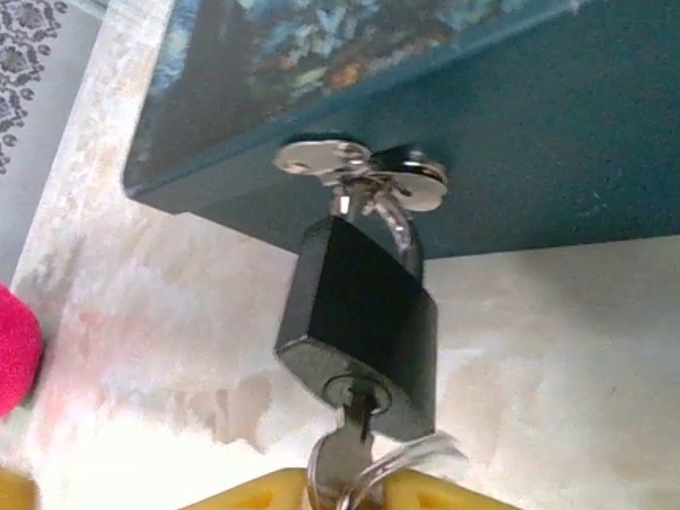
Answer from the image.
Operator: In the actual world, the key located at <350, 430> is how far from the padlock located at <358, 325>? [cm] Tell me briefly.
Robot: Just about 1.6 cm.
Operator: In the actual world, the spot at <465, 84> is how far from the blue painted tin located at <595, 120>? [cm] Tell me briefly.
Robot: Just about 2.1 cm.
Operator: In the actual world, the spot at <2, 129> is how far from the spot at <575, 125>? [cm] Tell me briefly.
Robot: Just about 75.6 cm.
Operator: In the actual world, the spot at <369, 304> is how far from the spot at <140, 137>? [cm] Tell me briefly.
Robot: Just about 10.3 cm.
Operator: In the actual world, the spot at <181, 432> is how far from the spot at <52, 162>? [cm] Tell me briefly.
Robot: Just about 51.2 cm.
